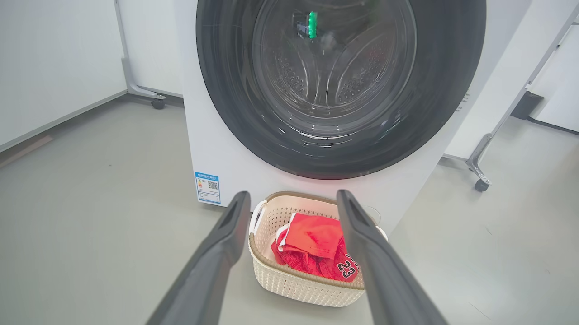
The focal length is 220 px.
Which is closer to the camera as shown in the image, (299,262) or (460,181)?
(299,262)

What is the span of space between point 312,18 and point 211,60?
0.620ft

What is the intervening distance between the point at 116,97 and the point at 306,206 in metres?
0.989

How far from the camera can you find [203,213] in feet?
1.951

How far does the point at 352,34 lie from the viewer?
0.387 metres

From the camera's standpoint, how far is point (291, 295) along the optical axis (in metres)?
0.444

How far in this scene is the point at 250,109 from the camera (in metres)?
0.431

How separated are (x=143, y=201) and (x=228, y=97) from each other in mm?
375

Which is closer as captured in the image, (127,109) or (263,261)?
(263,261)

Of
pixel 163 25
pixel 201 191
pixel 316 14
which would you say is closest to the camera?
pixel 316 14

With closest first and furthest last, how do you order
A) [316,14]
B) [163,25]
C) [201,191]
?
[316,14]
[201,191]
[163,25]

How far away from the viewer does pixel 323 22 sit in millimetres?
383

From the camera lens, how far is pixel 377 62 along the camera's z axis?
0.404 metres

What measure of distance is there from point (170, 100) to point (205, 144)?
0.774m

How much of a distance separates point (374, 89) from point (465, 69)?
14.5 cm

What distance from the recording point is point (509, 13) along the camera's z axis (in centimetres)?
32.3

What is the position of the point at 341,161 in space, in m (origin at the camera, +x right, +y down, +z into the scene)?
(0.104, -0.023, 0.458)

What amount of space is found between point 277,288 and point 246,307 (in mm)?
85

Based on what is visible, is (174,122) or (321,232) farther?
(174,122)

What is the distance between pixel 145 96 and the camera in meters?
1.063

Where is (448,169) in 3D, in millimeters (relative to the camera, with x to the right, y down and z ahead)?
(797, -15, 1108)

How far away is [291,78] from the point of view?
440 millimetres

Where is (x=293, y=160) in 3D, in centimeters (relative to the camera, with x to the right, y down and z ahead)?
(0.4, -2.5, 46.9)
